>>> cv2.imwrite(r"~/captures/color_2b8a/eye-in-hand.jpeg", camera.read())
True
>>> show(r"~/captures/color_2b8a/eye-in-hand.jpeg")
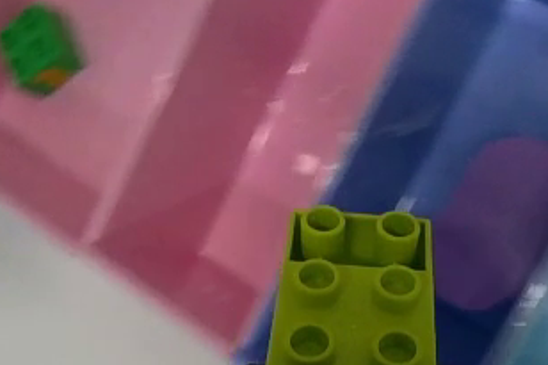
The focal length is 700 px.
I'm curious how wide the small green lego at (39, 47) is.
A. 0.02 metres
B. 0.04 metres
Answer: B.
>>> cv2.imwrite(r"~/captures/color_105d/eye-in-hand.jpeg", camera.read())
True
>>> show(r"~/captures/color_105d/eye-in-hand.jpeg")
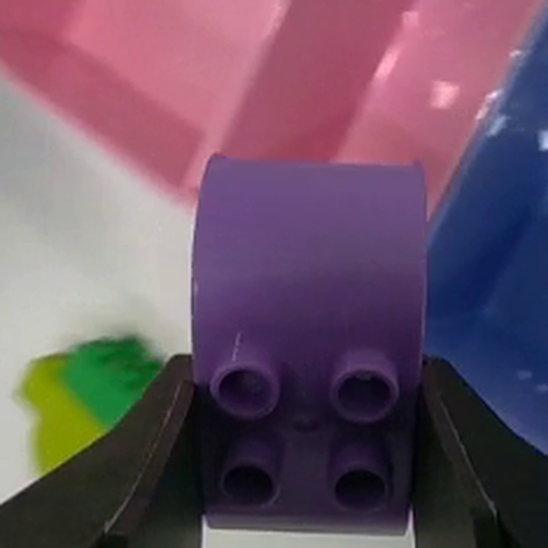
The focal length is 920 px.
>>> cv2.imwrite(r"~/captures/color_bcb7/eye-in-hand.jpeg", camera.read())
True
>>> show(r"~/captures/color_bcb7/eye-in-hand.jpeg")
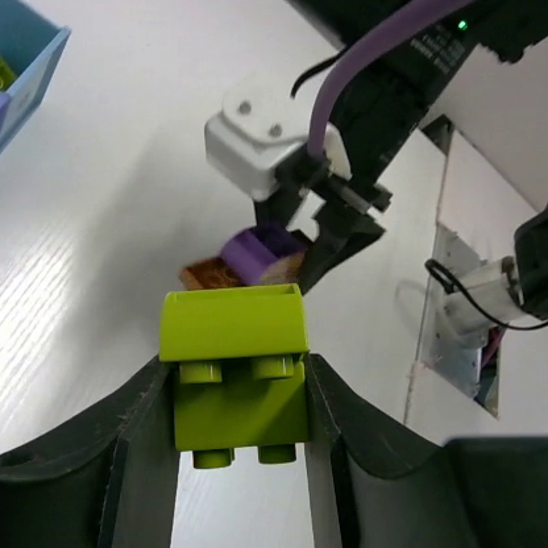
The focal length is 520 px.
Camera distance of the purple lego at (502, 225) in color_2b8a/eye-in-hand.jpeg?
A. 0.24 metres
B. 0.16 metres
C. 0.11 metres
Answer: A.
